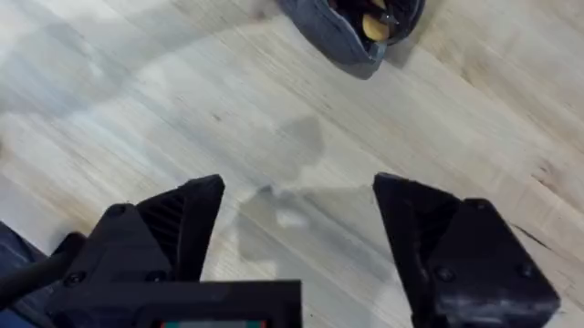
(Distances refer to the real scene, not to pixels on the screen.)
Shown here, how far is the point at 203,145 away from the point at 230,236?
0.357ft

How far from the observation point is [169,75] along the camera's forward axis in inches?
15.23

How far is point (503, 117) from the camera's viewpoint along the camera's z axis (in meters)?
0.392

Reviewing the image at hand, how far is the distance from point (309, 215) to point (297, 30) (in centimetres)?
21.7

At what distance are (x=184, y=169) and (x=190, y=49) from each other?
141mm

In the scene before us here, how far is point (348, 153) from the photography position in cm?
38.6

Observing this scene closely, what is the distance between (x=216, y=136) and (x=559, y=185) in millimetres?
404

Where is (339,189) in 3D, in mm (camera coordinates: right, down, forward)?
(50, 36, 384)

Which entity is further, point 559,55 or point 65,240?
point 559,55

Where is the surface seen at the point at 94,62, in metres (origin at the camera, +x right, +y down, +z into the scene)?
(-0.234, -0.112, 0.386)

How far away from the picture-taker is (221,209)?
381 mm

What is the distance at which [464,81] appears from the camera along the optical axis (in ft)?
1.288

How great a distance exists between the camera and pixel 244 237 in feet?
1.246

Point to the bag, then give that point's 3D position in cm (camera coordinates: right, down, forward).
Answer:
(351, 27), at (5.6, -13.4, 33.9)

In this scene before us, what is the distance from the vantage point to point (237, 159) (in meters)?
0.384

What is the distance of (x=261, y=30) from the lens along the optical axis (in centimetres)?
39.1
